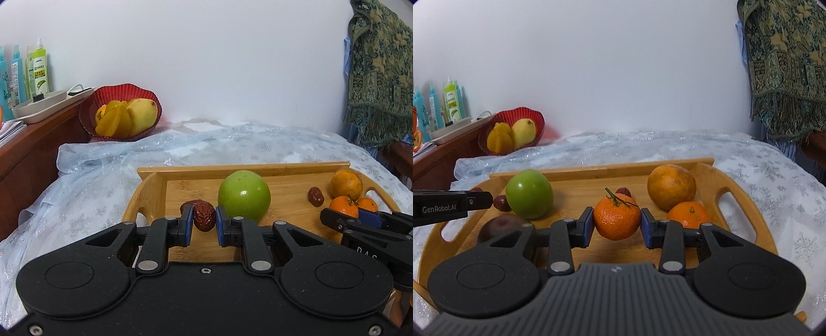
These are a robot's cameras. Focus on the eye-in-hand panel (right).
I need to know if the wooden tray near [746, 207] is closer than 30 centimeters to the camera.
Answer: Yep
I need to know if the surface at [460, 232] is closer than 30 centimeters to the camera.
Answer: Yep
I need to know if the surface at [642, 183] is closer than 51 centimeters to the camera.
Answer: Yep
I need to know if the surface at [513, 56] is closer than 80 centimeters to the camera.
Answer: Yep
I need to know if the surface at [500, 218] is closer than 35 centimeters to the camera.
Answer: Yep
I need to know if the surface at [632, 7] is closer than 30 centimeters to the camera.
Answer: Nope
